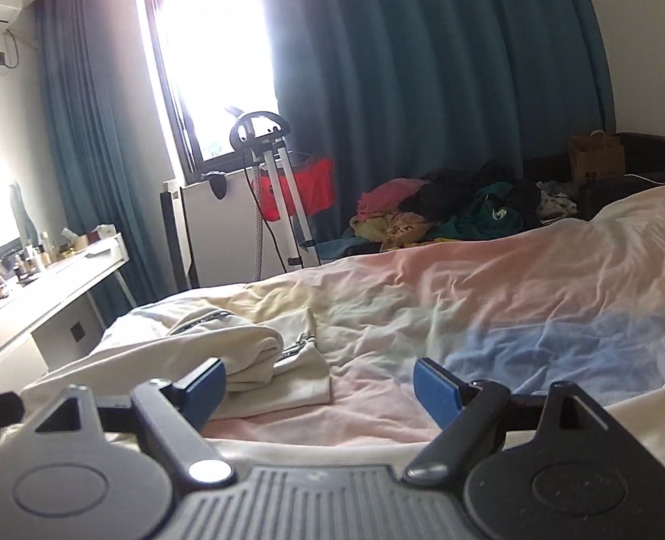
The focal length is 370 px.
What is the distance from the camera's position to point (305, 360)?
0.53 m

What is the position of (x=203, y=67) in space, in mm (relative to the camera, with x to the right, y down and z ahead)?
(-698, -1113, 1735)

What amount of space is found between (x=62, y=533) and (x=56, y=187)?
2.39 metres

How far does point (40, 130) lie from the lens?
1.58 m

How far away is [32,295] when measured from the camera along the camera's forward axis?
110.9cm

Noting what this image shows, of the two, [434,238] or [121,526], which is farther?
[434,238]

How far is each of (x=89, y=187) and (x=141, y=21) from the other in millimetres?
1014

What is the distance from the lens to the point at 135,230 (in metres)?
1.86

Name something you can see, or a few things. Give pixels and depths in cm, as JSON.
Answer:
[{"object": "pastel bedsheet", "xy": [514, 296], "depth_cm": 57.5}, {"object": "garment", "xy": [234, 356], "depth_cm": 50.1}]

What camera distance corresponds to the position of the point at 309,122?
1.65 meters

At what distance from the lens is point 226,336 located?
1.678 feet

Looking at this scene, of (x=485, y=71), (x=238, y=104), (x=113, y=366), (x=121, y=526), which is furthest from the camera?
(x=238, y=104)

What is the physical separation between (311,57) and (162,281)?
1.47m

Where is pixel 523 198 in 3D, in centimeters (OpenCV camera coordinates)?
(75.1, -28.3, 130.5)

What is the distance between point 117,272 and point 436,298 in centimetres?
177.4

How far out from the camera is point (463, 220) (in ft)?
4.40

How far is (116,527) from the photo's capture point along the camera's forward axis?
37mm

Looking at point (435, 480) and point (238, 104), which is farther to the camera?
point (238, 104)
